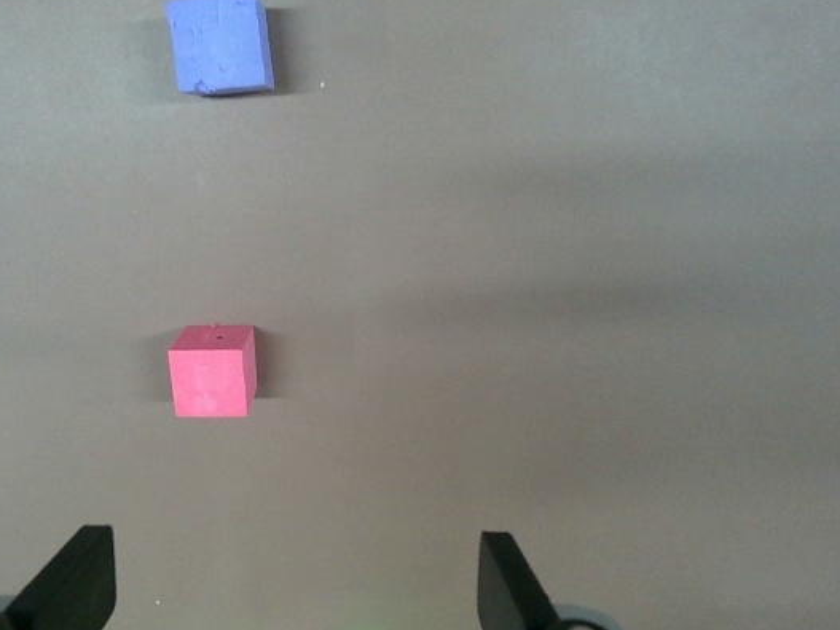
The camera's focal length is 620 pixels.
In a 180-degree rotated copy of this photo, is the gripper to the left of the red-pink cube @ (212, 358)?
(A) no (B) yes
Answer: (B) yes
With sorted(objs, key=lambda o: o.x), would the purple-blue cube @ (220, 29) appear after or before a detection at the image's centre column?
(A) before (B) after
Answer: (A) before
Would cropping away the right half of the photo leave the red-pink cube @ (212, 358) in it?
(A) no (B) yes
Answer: (B) yes
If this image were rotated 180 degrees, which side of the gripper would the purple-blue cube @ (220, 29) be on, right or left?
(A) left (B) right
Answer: (B) right
